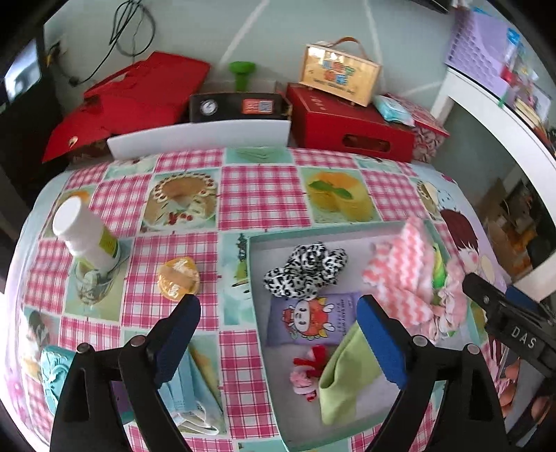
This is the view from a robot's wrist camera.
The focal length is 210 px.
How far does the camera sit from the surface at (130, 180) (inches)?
11.7 in
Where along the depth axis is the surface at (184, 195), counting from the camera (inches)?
11.5 in
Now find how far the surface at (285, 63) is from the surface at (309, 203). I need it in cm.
51.4 cm
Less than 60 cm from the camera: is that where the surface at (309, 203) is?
yes
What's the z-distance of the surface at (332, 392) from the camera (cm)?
14.0 cm
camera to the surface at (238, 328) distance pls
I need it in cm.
20.6 cm
